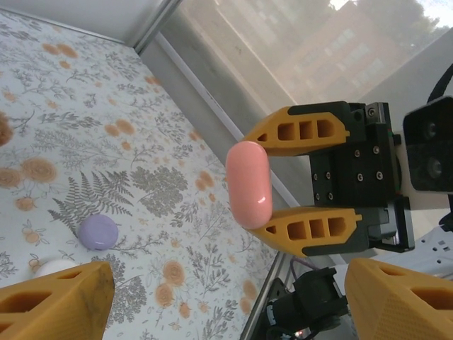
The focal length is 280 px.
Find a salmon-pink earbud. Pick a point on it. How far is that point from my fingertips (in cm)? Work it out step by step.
Where the fingertips would meet: pixel (229, 274), depth ≈ 9.3 cm
Salmon-pink earbud: pixel (248, 162), depth ≈ 13.2 cm
Forward = object depth − fingertip depth = 13.2 − 9.3 = 3.9 cm
Right of the fingertips ≈ 1.0 cm
Down from the fingertips ≈ -3.8 cm
Straight-line distance = √(forward² + right² + down²) = √(3.9² + 1.0² + (-3.8)²) = 5.5 cm
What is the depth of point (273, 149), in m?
0.171
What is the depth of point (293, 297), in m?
0.491
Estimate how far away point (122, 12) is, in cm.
75.5
